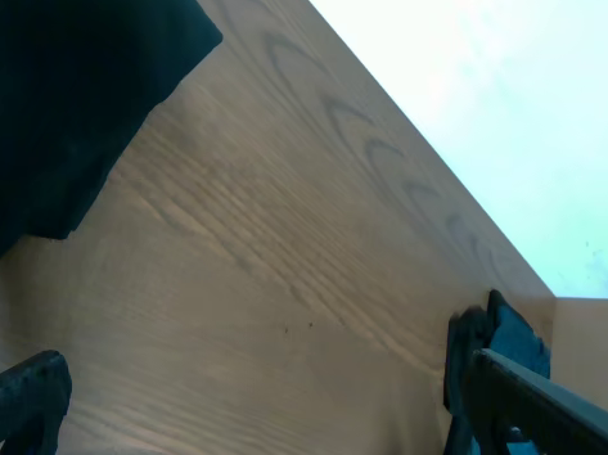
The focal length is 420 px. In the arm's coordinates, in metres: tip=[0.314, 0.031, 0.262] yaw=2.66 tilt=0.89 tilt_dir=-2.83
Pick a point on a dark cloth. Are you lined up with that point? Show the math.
Dark cloth: at (12, 81)
Spot straight below the gripper: (18, 307)
Gap right in the image ≈ -0.027 m
Gap up in the image ≈ 0.134 m
Image right, in the arm's axes = (cos(yaw), sin(yaw)) = (cos(2.66), sin(2.66)) = (-0.886, 0.463)
Image up, in the arm's axes = (-sin(yaw), cos(yaw)) = (-0.463, -0.886)
Move = gap right · image right + gap up · image up = -0.027 · (-0.886, 0.463) + 0.134 · (-0.463, -0.886) = (-0.038, -0.131) m
New position = tip + move = (0.314, 0.031) + (-0.038, -0.131) = (0.276, -0.100) m
Length of the move = √((-0.038)² + (-0.131)²) = 0.136 m
Lined up (within 0.02 m)? 0.136 ≥ 0.02, so no
